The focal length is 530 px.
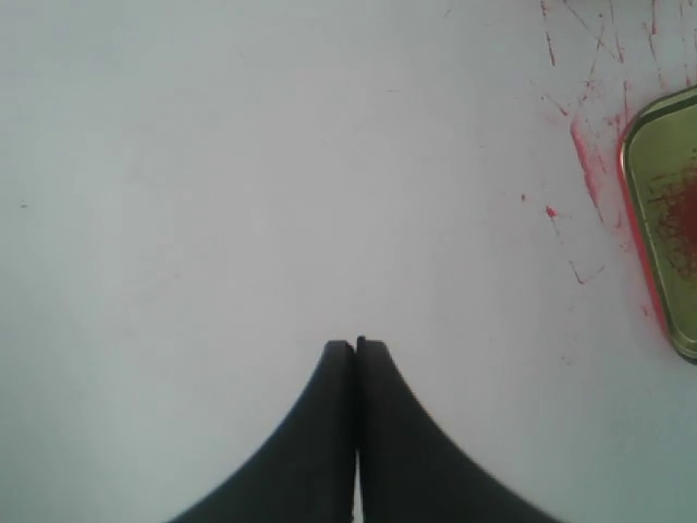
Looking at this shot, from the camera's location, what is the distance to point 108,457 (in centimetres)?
24.0

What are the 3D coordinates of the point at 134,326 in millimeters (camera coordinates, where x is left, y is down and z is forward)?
(94, 39, 238)

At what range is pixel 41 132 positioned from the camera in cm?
22.8

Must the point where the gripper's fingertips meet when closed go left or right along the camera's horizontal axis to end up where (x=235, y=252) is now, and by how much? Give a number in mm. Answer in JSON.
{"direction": "left", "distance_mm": 52}

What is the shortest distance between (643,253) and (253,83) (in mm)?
202

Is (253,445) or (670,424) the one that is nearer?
(253,445)

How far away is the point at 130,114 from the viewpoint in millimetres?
231

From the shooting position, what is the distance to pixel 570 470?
10.57 inches

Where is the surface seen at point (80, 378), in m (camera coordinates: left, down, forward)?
(0.117, 0.062, 0.237)

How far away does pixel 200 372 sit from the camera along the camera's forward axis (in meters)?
0.24

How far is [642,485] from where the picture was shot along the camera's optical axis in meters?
0.27

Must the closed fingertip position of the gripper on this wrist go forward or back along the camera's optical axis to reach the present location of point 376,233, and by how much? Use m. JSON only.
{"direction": "forward", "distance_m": 0.128}

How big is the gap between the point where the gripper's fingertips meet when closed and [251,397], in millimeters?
140

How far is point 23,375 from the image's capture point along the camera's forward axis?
23.4 cm

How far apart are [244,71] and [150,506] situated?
0.20 m

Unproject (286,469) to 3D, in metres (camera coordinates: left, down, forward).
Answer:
(0.008, 0.030, 0.070)

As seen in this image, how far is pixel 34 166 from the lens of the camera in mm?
228

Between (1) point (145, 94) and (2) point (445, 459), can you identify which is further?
(1) point (145, 94)

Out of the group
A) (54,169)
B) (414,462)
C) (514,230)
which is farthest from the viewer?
(514,230)

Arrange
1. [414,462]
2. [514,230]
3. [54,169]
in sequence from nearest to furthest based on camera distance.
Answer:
[414,462] → [54,169] → [514,230]

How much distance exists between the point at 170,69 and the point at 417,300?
151 millimetres

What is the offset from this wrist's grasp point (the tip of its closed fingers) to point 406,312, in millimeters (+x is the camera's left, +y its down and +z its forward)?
(-26, 4, 132)

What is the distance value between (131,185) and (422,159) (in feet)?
0.42

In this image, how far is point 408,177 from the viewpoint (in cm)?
24.7

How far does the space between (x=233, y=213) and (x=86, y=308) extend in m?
0.07

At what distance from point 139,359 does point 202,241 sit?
59 mm
